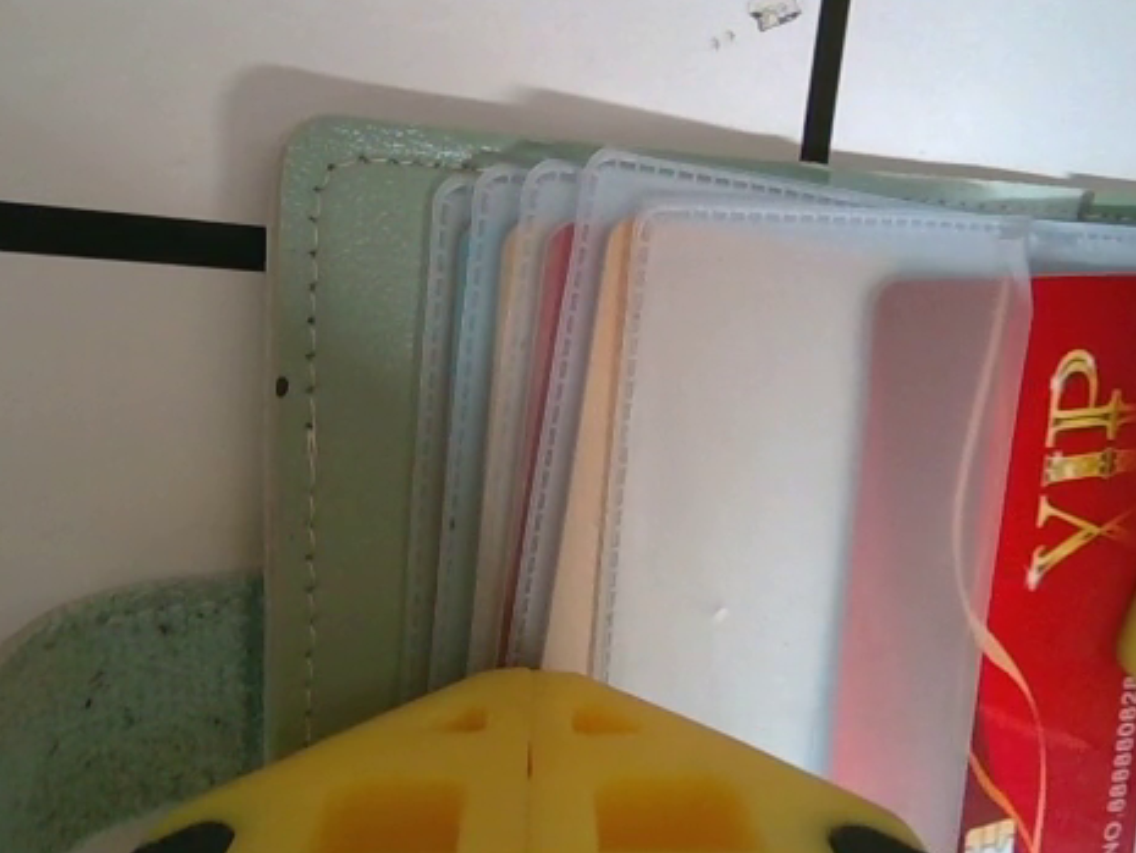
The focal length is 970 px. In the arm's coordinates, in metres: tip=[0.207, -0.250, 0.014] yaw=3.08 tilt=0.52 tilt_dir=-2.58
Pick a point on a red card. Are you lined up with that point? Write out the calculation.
Red card: pixel (1061, 739)
Spot straight below the gripper: (496, 680)
Gap right in the image ≈ 0.078 m
Gap up in the image ≈ -0.021 m
Image right, in the arm's axes = (cos(yaw), sin(yaw)) = (cos(3.08), sin(3.08)) = (-0.998, 0.062)
Image up, in the arm's axes = (-sin(yaw), cos(yaw)) = (-0.062, -0.998)
Move = gap right × image right + gap up × image up = 0.078 × (-0.998, 0.062) + (-0.021) × (-0.062, -0.998) = (-0.077, 0.026) m
Target = tip + move = (0.207, -0.250) + (-0.077, 0.026) = (0.130, -0.224) m
Length of the move = √((-0.077)² + 0.026²) = 0.081 m
Lined up (within 0.02 m)? 0.081 ≥ 0.02, so no
